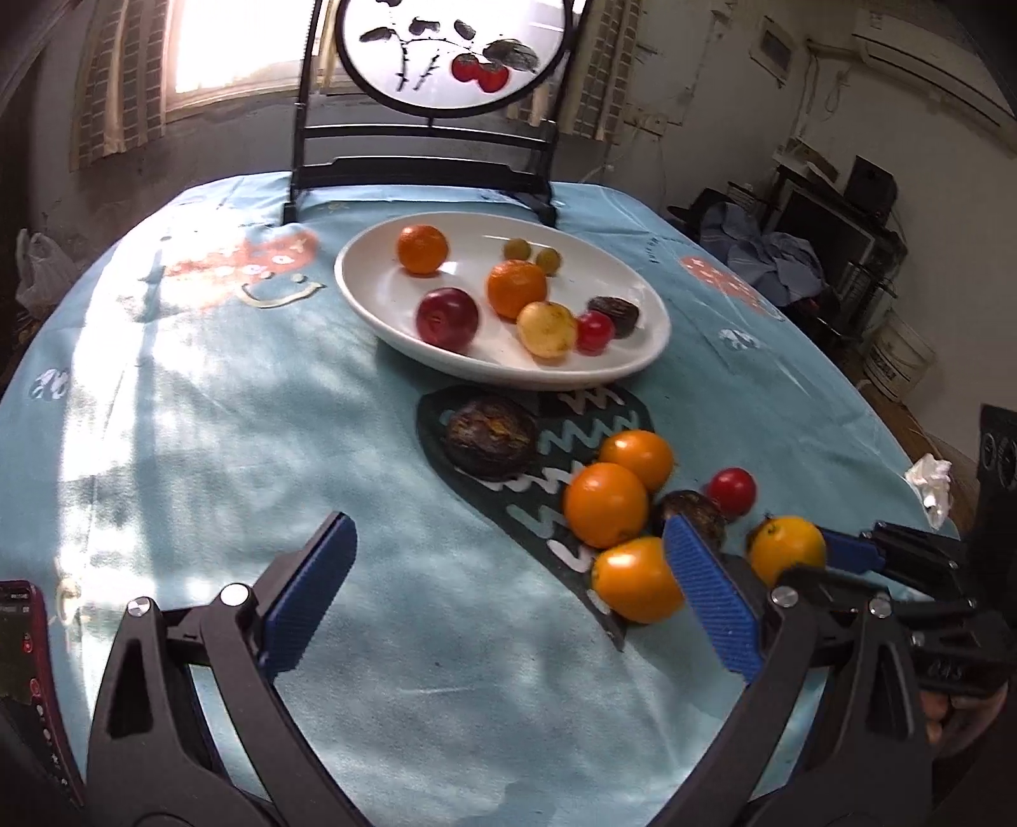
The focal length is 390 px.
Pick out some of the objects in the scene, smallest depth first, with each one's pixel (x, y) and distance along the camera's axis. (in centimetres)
- orange fruit: [779, 544], 12.6 cm
- orange fruit: [634, 578], 13.5 cm
- orange fruit: [606, 506], 15.6 cm
- dark brown dried fruit: [702, 513], 17.1 cm
- dark brown dried fruit: [491, 437], 18.2 cm
- orange fruit: [646, 453], 18.5 cm
- small red fruit: [734, 490], 18.5 cm
- small red fruit: [447, 319], 21.7 cm
- small red fruit: [596, 329], 25.8 cm
- orange fruit: [511, 285], 26.3 cm
- white plate: [369, 275], 27.9 cm
- dark brown dried fruit: [625, 315], 28.1 cm
- orange fruit: [421, 250], 29.0 cm
- small red fruit: [491, 79], 37.4 cm

